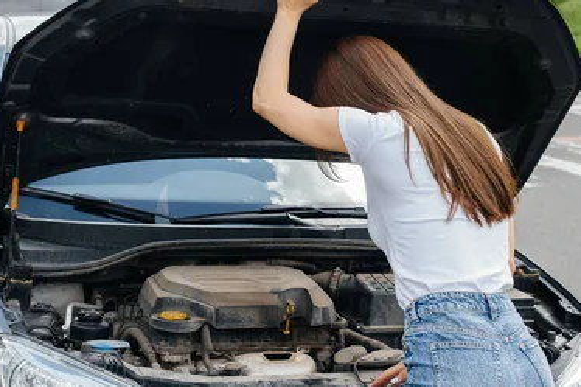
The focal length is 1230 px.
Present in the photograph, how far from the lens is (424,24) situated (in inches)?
141

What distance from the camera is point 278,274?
148 inches

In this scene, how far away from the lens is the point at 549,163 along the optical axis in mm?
13215

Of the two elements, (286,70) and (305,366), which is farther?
(305,366)

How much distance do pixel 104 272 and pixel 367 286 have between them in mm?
804

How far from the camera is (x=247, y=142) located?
4.26m

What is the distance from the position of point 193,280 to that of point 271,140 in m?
0.84

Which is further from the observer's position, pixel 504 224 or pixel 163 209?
pixel 163 209

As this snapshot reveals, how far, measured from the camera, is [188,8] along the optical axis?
3.41 meters

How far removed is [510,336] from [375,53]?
0.69 meters

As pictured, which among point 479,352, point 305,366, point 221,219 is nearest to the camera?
point 479,352

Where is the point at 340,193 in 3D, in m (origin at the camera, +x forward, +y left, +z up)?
(4.49, -0.18, 0.00)

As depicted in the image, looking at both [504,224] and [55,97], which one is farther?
[55,97]

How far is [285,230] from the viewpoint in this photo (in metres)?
4.10

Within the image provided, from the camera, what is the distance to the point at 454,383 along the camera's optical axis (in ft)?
8.02

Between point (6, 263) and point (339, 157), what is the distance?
4.15 feet

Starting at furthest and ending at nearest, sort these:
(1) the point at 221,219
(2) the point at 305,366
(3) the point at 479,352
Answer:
1. (1) the point at 221,219
2. (2) the point at 305,366
3. (3) the point at 479,352

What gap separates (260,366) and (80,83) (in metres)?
1.03

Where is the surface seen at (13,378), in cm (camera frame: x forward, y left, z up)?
(289, 65, -44)

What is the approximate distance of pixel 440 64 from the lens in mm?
3896

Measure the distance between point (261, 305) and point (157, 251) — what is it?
17.1 inches

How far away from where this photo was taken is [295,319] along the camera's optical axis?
364cm

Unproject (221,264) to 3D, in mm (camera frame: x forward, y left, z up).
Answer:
(3936, 222, -229)
